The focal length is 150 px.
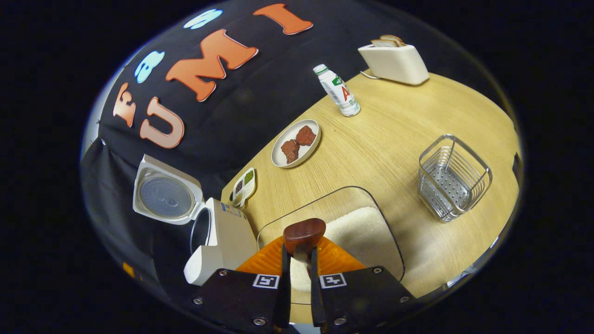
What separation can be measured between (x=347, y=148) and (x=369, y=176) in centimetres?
11.5

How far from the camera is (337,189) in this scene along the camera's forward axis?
31.1 cm

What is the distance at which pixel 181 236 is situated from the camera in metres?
0.603

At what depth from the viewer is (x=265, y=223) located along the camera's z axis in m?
0.413

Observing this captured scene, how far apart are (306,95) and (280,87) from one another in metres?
0.139

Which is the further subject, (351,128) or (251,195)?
(251,195)

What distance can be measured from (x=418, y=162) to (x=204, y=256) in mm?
422

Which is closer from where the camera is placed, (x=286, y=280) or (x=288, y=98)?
(x=286, y=280)

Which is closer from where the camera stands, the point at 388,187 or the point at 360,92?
the point at 388,187

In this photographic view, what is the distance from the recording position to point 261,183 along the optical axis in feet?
1.817

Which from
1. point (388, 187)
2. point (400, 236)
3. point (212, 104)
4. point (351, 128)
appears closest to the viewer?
point (400, 236)

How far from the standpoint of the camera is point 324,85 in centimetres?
34.2

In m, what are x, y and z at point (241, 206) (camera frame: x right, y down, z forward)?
(-0.230, 0.165, 0.554)

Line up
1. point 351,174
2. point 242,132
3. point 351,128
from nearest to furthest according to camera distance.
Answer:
point 351,174, point 351,128, point 242,132

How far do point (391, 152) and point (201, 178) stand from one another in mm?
1080

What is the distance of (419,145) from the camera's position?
0.225 metres

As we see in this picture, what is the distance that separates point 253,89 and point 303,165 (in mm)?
476

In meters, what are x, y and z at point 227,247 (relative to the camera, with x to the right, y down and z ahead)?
(-0.139, 0.170, 0.230)

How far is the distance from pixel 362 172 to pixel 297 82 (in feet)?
1.897

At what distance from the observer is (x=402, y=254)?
150 millimetres

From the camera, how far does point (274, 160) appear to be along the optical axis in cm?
52.3

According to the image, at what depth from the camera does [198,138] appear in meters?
0.670

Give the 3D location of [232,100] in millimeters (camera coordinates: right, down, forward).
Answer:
(-306, -370, 577)
